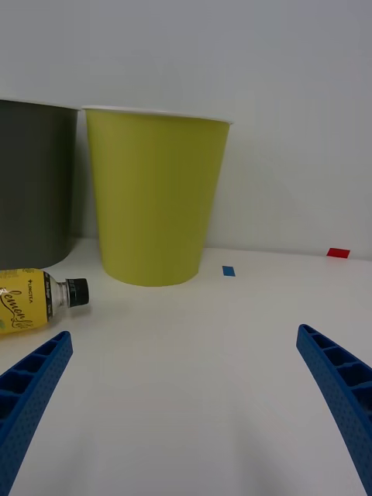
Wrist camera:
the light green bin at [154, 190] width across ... 16.4 centimetres
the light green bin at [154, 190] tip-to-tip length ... 23.1 centimetres
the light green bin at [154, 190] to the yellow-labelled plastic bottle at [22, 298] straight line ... 19.0 centimetres
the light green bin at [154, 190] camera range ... 37.8 centimetres
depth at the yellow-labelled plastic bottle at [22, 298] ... 29.3 centimetres
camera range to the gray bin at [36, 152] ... 38.4 centimetres
